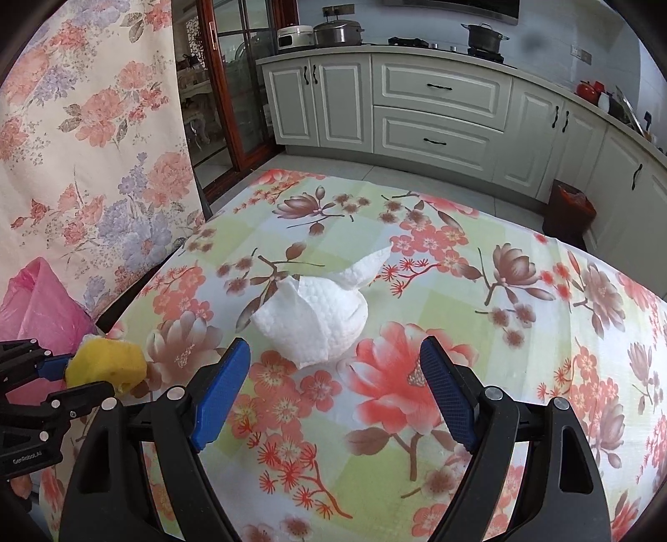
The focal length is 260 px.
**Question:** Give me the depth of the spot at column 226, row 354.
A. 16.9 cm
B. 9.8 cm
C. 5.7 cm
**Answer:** B

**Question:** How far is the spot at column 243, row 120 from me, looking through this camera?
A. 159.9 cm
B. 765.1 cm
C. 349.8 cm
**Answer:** A

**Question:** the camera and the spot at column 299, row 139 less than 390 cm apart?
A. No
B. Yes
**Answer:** B

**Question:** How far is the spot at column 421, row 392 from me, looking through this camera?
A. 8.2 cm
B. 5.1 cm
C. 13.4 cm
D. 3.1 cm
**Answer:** C

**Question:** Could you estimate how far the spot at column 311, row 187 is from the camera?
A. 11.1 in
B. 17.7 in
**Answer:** A

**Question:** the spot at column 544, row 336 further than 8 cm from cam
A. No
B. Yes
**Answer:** B

